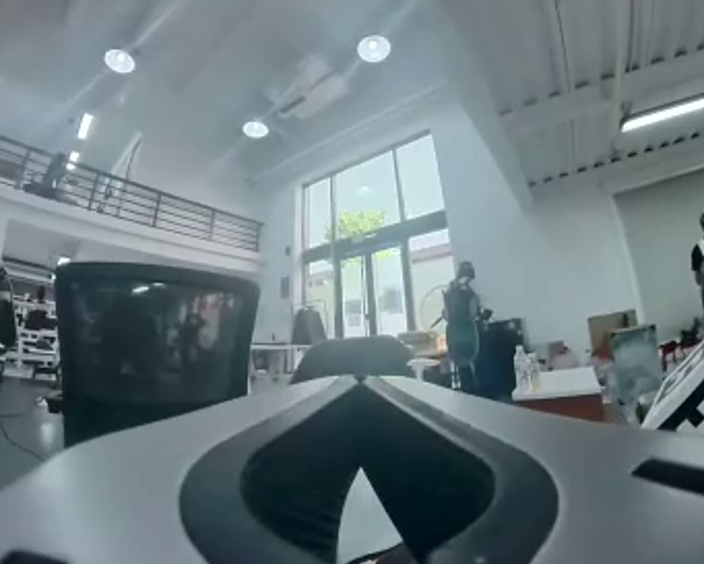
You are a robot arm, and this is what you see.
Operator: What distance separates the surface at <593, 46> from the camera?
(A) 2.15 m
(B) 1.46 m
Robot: (B) 1.46 m
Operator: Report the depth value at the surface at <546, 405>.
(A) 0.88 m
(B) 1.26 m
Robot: (B) 1.26 m
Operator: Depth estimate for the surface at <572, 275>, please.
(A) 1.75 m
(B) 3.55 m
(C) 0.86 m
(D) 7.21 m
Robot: (B) 3.55 m
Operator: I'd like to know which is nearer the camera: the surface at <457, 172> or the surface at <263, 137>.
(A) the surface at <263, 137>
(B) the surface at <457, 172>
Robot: (B) the surface at <457, 172>
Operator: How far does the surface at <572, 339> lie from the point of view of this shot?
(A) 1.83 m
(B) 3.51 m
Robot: (B) 3.51 m
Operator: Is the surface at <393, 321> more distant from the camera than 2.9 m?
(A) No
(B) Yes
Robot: (B) Yes
